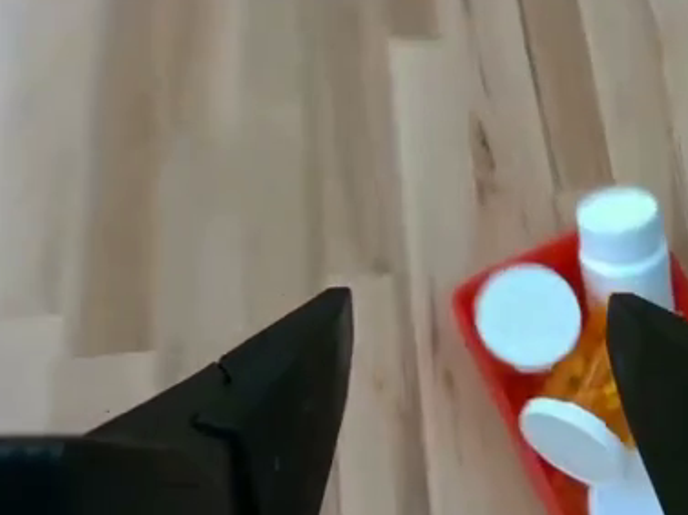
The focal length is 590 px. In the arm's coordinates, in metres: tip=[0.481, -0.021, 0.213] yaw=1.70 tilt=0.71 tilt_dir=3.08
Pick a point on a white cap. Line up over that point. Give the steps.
White cap: at (526, 304)
Going straight down, the gripper lands at: (391, 395)
Error right in the picture ≈ 0.052 m
Error up in the picture ≈ 0.035 m
Picture right, in the arm's axes = (cos(yaw), sin(yaw)) = (cos(1.70), sin(1.70)) = (-0.129, 0.992)
Picture up, in the arm's axes = (-sin(yaw), cos(yaw)) = (-0.992, -0.129)
Move = error right × picture right + error up × picture up = 0.052 × (-0.129, 0.992) + 0.035 × (-0.992, -0.129) = (-0.041, 0.047) m
Target = tip + move = (0.481, -0.021) + (-0.041, 0.047) = (0.440, 0.026) m
Length of the move = √((-0.041)² + 0.047²) = 0.062 m
Already lined up (within 0.02 m)? 0.062 ≥ 0.02, so no
